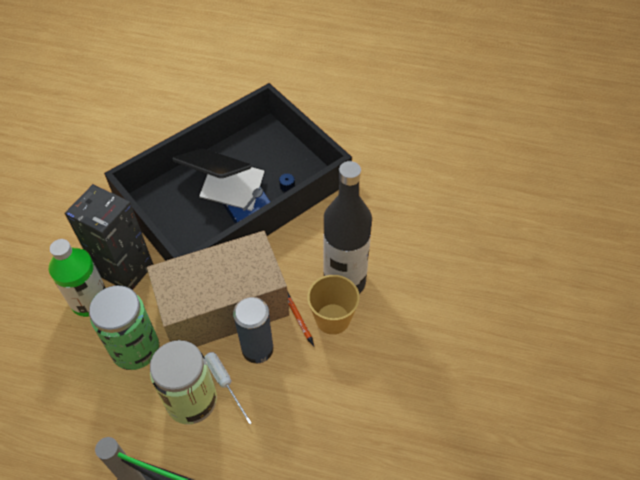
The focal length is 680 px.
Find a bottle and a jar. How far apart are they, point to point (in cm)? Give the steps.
Bottle: pixel (347, 230), depth ≈ 102.8 cm
Jar: pixel (183, 382), depth ≈ 95.3 cm
Offset across the image ≈ 31.5 cm
Depth offset = 102.8 − 95.3 = 7.5 cm
Straight-line distance = √(offset across the image² + depth offset²) = √(31.5² + 7.5²) = 32.4 cm
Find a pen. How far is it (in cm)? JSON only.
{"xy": [300, 320], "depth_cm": 115.3}
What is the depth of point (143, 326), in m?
1.040
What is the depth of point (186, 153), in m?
1.314
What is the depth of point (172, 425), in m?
1.062
